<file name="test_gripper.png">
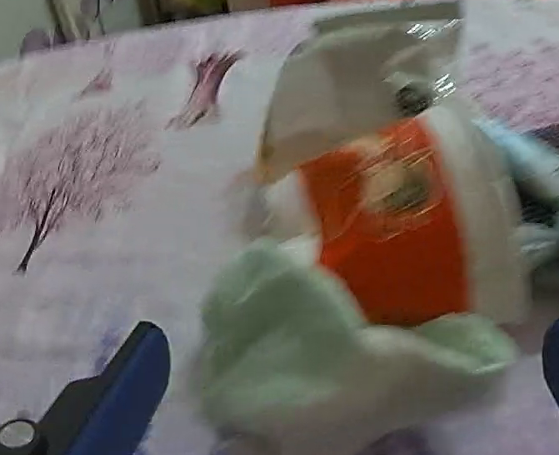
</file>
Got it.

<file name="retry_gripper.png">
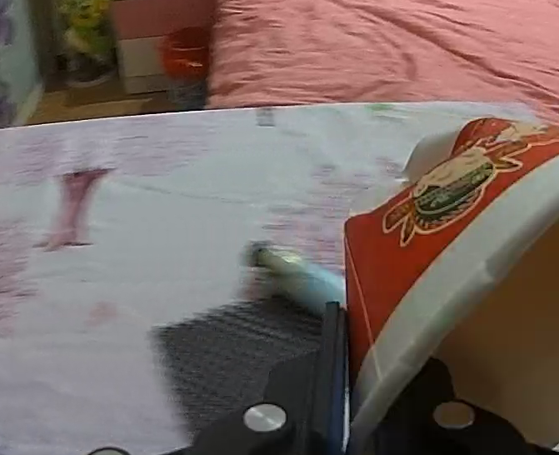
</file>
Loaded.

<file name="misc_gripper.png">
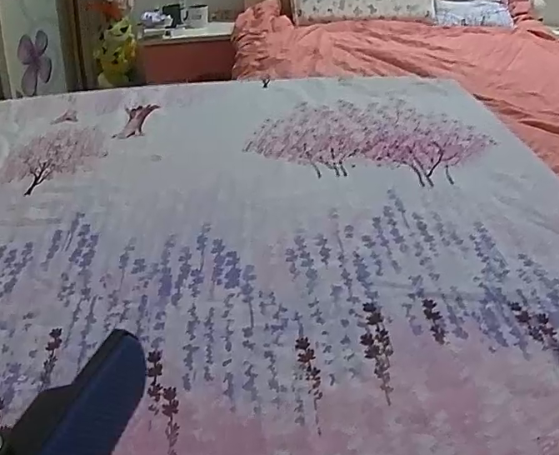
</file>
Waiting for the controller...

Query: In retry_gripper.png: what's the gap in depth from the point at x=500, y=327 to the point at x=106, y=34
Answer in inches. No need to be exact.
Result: Roughly 73 inches.
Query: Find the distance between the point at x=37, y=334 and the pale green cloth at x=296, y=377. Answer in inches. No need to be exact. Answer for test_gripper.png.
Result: Roughly 5 inches.
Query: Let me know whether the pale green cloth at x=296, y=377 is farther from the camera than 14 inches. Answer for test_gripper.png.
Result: No.
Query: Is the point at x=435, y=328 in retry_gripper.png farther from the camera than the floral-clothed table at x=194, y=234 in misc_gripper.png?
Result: No.
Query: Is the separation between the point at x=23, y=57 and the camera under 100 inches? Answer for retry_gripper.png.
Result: Yes.
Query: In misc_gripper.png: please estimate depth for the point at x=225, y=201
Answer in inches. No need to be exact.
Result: Roughly 16 inches.
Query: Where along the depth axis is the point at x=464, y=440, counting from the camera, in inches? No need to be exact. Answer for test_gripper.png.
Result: Roughly 6 inches.
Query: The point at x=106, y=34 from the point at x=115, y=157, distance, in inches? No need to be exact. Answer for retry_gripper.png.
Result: Roughly 72 inches.
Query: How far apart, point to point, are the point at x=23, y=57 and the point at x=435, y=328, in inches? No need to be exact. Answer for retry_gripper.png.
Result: Roughly 88 inches.
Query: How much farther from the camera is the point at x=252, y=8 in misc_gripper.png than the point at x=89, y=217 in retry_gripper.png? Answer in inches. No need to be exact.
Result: 69 inches.
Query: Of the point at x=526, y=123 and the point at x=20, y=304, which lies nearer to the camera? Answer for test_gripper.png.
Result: The point at x=20, y=304.
